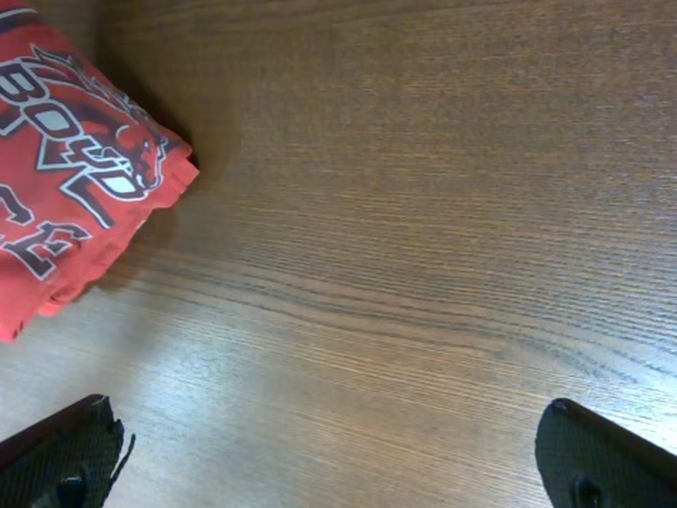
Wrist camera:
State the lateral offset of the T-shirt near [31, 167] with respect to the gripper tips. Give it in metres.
Maybe 0.160 meters to the left.
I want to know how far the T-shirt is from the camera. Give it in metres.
Roughly 0.244 meters from the viewpoint.
